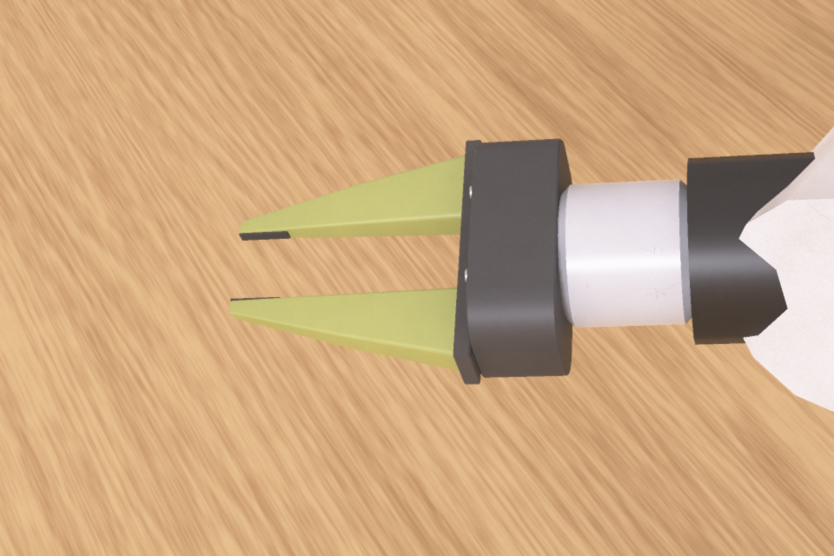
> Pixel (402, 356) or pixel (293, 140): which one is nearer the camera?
pixel (402, 356)
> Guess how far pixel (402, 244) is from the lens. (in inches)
34.2
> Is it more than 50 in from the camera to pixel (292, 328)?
no
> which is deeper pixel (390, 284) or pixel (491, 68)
pixel (491, 68)
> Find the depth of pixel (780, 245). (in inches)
20.7
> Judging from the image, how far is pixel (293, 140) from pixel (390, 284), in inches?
5.8
